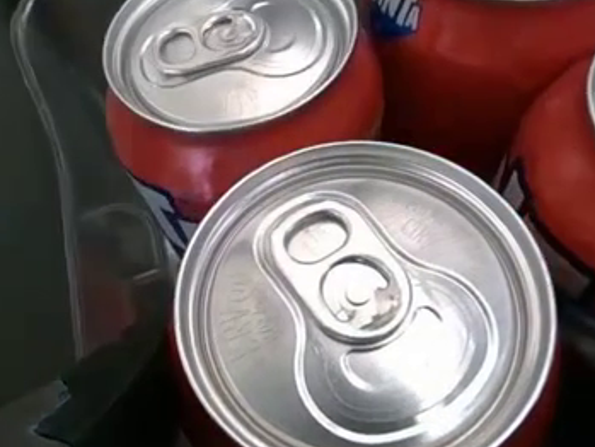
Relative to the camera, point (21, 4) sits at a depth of 337 millimetres.
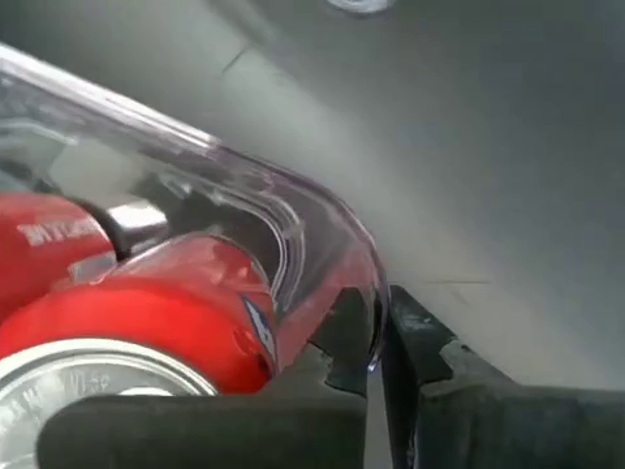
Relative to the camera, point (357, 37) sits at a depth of 193 millimetres.
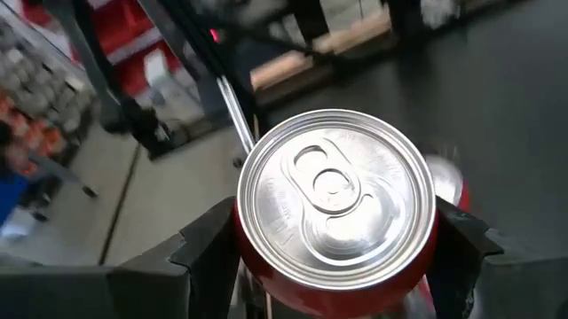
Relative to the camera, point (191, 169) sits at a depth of 2089 millimetres.
